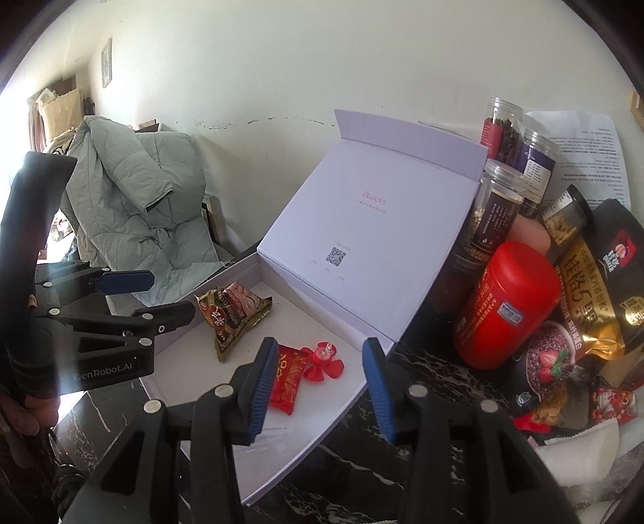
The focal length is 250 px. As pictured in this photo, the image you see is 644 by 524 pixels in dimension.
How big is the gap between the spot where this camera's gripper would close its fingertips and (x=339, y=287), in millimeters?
156

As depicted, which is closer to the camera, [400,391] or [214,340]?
[400,391]

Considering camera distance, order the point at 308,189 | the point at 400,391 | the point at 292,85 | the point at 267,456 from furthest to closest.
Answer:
the point at 292,85 → the point at 308,189 → the point at 267,456 → the point at 400,391

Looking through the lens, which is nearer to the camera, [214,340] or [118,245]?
[214,340]

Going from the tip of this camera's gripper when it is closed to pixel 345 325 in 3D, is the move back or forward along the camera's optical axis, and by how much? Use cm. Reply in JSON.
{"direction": "forward", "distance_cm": 15.7}

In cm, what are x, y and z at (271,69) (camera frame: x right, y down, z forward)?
(-11.3, -48.2, 41.1)

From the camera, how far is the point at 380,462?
200 mm

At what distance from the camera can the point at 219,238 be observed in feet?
3.096

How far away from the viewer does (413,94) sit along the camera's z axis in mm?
311

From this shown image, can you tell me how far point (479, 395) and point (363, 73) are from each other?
1.798 ft

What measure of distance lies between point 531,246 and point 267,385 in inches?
13.20

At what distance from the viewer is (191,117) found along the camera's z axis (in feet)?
2.086

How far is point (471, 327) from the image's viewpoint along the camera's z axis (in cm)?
26.1

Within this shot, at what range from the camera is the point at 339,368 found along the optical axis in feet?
0.903

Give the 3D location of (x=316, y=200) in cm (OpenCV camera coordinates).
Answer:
(-0.5, -10.9, 32.9)

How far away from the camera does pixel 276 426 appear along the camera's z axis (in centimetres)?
22.4

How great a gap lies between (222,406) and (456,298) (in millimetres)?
320

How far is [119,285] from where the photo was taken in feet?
0.506

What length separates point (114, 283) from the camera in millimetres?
149

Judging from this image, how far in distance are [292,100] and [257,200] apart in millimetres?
328

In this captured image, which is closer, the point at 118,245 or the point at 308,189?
the point at 308,189

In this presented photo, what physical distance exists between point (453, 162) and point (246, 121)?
0.535 m

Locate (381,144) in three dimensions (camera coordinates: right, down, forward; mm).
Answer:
(90, -196, 315)

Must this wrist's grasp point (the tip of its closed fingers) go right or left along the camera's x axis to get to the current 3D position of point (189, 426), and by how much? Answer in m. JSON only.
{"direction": "left", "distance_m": 0.043}

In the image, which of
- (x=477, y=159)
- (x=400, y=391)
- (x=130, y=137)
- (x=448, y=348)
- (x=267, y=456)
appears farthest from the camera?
(x=130, y=137)

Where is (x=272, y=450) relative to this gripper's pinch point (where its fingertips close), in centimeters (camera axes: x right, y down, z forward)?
(-4.9, 13.8, 7.5)

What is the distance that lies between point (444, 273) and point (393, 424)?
285 mm
